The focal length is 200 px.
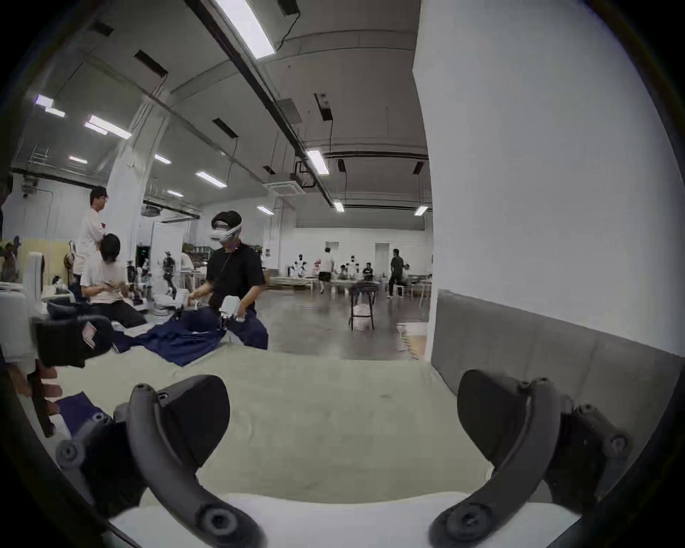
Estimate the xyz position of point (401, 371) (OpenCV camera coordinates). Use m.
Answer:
(0.272, 0.452, 0.849)

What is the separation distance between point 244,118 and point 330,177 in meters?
5.133

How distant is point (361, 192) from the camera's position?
32.666ft

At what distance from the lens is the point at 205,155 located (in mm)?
5896

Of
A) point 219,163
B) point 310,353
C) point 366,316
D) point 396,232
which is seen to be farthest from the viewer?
point 396,232

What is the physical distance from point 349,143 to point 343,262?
16.628 feet

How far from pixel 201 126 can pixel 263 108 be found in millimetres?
2306

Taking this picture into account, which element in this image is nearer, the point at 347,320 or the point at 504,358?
the point at 504,358

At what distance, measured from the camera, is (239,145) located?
5.839 meters

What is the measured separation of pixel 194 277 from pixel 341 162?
22.610ft

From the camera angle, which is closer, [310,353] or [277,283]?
[310,353]

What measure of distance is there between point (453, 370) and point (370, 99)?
5.958 metres

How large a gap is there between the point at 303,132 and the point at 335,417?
7153 millimetres

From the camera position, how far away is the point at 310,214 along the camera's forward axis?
30.543 feet

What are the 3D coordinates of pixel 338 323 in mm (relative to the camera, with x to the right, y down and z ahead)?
(-69, 868, 3539)

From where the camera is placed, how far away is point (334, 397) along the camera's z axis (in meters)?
0.645

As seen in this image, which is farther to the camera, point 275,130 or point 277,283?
point 277,283

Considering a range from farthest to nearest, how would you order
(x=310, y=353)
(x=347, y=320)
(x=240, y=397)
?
(x=347, y=320), (x=310, y=353), (x=240, y=397)

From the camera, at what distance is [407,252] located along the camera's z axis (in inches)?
357.08

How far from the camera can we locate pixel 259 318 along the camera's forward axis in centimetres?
362.3

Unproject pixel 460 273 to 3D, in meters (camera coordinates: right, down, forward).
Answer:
(0.599, -0.007, 0.920)

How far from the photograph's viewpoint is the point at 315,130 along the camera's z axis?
538.1 cm

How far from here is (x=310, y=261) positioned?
9210 millimetres
